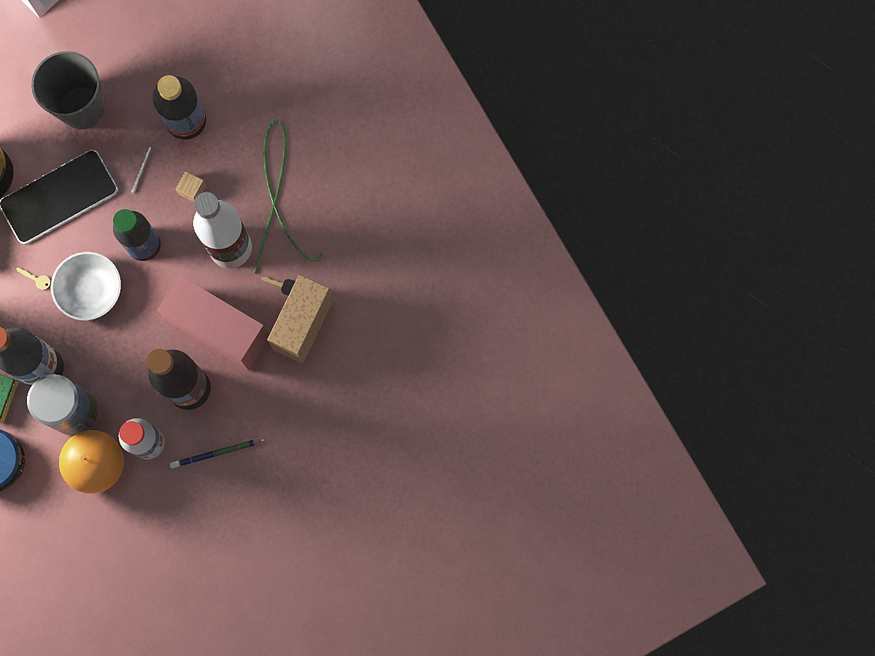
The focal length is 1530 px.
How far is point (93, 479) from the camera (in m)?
1.990
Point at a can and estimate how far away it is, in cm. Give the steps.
Position in the image: (62, 404)
Opposite edges: (51, 427), (73, 383)
Size in the image = √((73 - 51)² + (427 - 383)²) = 49 px
Actual size ≈ 6.3 cm
Distance from the camera = focal length × actual size / size in the image = 1530 × 6.3 / 49 = 196.7 cm
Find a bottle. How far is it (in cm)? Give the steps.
Position in the image: (178, 378)
Opposite edges: (161, 393), (193, 361)
Size in the image = √((193 - 161)² + (393 - 361)²) = 45 px
Actual size ≈ 5.8 cm
Distance from the camera = focal length × actual size / size in the image = 1530 × 5.8 / 45 = 197.2 cm
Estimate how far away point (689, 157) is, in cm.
288.1
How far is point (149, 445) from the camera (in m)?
1.984
